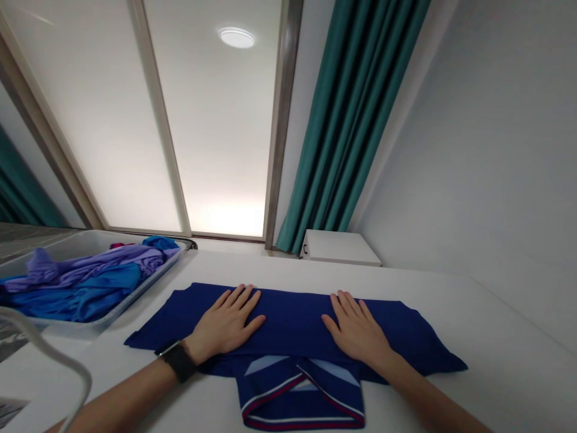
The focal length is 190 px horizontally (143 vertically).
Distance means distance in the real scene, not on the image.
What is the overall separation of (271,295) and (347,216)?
3.660 ft

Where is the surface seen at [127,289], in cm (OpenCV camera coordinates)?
(-33.3, 20.1, 37.7)

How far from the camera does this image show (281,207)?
148.2 centimetres

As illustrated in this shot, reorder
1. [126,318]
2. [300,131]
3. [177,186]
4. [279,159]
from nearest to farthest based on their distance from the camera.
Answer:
[126,318]
[300,131]
[279,159]
[177,186]

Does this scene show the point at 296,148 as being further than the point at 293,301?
Yes

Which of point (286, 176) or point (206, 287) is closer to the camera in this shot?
point (206, 287)

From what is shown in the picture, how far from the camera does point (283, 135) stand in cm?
121.4

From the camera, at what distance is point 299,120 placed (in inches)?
43.73

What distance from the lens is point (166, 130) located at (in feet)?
4.239

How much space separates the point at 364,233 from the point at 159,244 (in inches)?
55.63

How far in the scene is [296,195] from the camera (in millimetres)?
1337

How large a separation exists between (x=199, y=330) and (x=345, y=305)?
1.009 feet

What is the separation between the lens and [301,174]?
4.073ft

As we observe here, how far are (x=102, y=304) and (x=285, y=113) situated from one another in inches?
52.86

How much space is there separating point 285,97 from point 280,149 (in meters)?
0.351

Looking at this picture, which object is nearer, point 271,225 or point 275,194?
point 275,194

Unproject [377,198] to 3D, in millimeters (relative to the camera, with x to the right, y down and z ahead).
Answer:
(642, -171, 1396)

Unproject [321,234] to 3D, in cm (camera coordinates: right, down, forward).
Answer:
(23.9, 17.6, 137.0)

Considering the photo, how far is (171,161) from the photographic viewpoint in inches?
57.48

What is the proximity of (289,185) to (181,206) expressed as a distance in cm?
113.6

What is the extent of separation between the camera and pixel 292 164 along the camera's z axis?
123.8cm

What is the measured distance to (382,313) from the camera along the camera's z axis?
1.371 feet

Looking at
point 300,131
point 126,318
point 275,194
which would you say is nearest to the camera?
point 126,318
